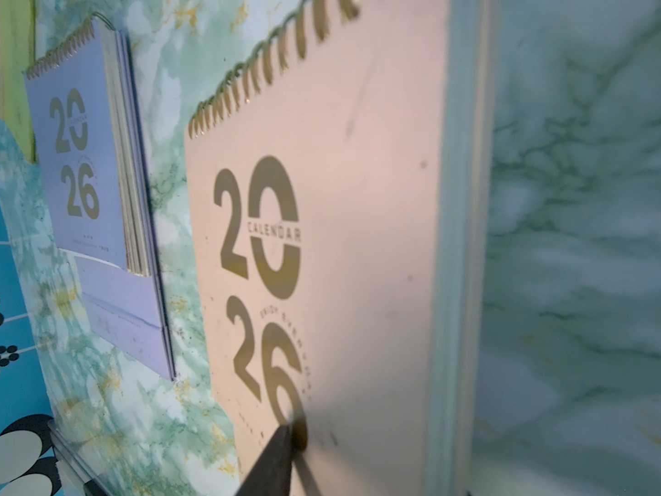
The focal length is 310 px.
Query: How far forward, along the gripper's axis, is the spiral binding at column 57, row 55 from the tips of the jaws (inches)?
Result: 7.2 in
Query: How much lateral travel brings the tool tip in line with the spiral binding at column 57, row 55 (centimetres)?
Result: left 19.9 cm
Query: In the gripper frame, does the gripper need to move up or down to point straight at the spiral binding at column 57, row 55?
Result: up
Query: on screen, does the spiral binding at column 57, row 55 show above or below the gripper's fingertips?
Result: above
